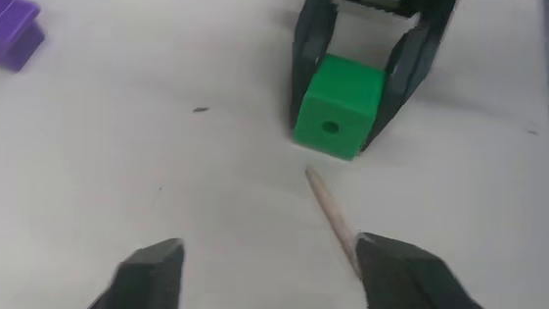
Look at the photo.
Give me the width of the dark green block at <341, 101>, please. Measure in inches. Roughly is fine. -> around 1 in
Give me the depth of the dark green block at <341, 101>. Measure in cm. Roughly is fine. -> around 15 cm
